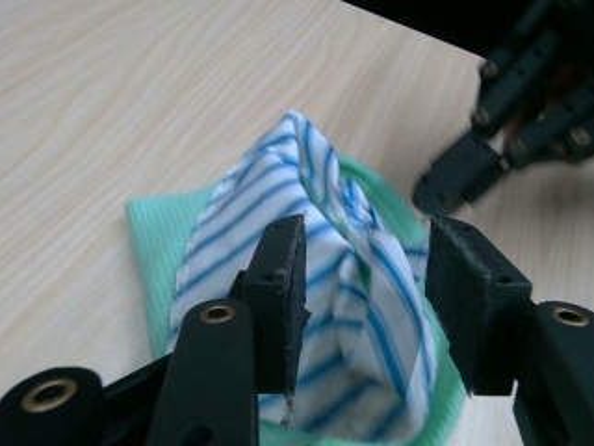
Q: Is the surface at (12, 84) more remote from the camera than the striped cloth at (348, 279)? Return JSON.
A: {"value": true}
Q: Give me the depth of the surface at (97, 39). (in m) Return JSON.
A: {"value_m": 0.297}
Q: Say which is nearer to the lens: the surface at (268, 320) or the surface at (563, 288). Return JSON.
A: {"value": "surface at (268, 320)"}
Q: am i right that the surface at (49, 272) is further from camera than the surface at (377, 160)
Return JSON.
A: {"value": false}
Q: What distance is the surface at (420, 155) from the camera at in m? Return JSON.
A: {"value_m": 0.271}
